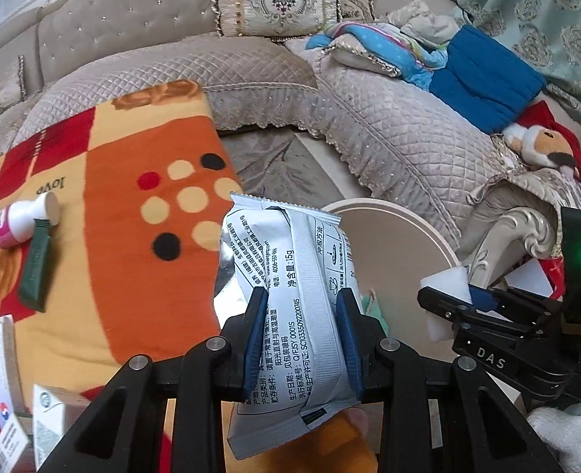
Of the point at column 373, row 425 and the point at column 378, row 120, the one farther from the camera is the point at column 378, row 120.
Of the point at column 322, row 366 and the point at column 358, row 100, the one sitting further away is the point at column 358, row 100.
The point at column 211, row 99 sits 87.8 cm from the camera.
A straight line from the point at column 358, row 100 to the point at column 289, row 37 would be 73.1 cm long.
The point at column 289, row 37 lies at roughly 112.6 cm from the camera.
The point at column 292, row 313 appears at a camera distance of 9.8 cm.
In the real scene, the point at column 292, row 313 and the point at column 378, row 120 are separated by 79.9 cm, point to point.
